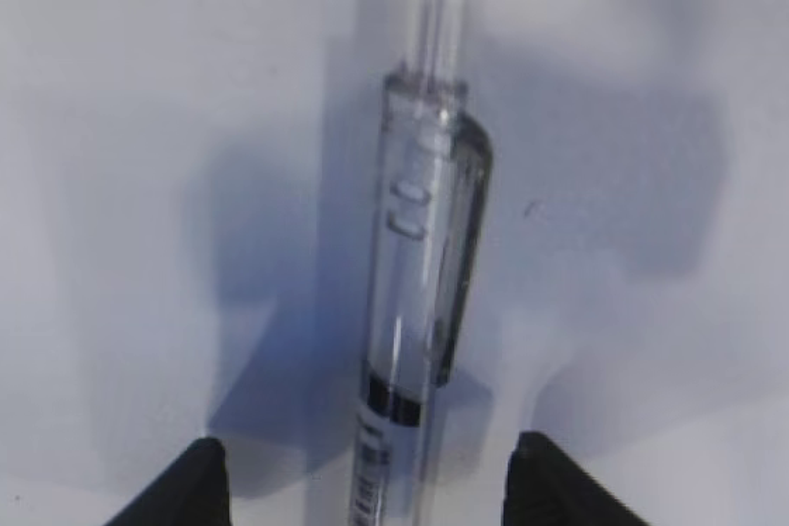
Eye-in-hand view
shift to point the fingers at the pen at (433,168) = Right by 1 centimetre; up by 5 centimetres.
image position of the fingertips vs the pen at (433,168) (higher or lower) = Lower.
